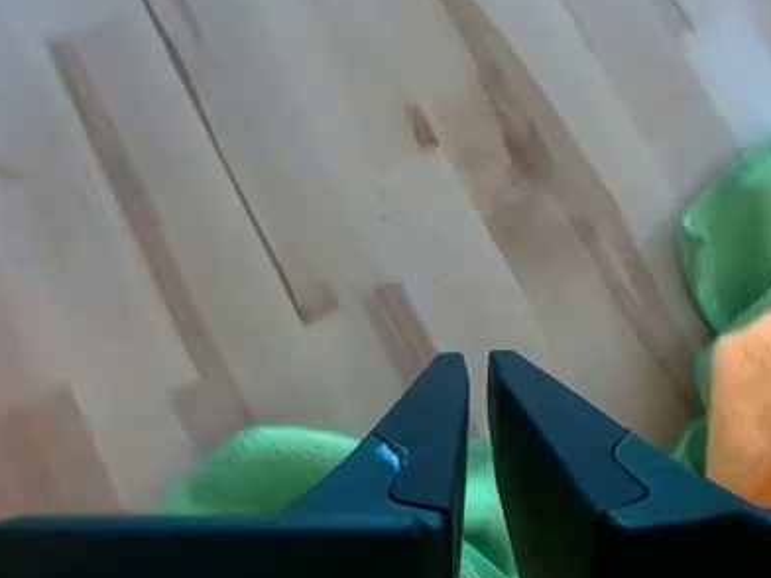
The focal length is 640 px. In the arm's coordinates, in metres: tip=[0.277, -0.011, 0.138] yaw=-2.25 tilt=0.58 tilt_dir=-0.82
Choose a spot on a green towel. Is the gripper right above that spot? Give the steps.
Green towel: at (297, 468)
Where the gripper would land: (421, 405)
Offset right in the picture ≈ -0.047 m
Offset up in the picture ≈ -0.023 m
Picture right, in the arm's axes = (cos(yaw), sin(yaw)) = (cos(-2.25), sin(-2.25)) = (-0.628, -0.778)
Picture up, in the arm's axes = (-sin(yaw), cos(yaw)) = (0.778, -0.628)
Move = offset right × picture right + offset up × picture up = -0.047 × (-0.628, -0.778) + (-0.023) × (0.778, -0.628) = (0.012, 0.051) m
Target = tip + move = (0.277, -0.011) + (0.012, 0.051) = (0.289, 0.040) m
Length of the move = √(0.012² + 0.051²) = 0.052 m
Lined up (within 0.02 m)? 0.052 ≥ 0.02, so no
